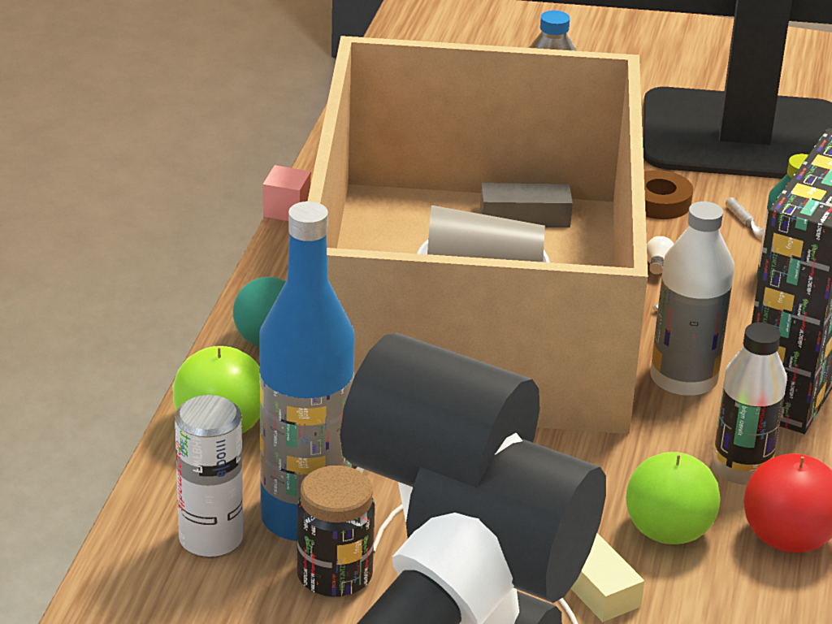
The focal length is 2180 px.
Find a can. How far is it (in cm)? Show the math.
Location: (209, 475)
Edge pixels: (177, 476), (241, 475)
Apparent size = sqrt((241 - 177)**2 + (476 - 475)**2) = 64 px
Physical size ~ 5.1 cm
Depth = focal length * physical size / apparent size = 2180 * 5.1 / 64 = 173.7 cm
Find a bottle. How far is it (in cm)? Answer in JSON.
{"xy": [302, 373], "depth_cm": 171.7}
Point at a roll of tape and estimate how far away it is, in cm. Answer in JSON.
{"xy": [670, 197], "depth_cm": 225.2}
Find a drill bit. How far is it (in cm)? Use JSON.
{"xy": [743, 217], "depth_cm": 224.2}
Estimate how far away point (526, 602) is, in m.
1.506
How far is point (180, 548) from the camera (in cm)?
180.5
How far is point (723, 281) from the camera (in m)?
1.939
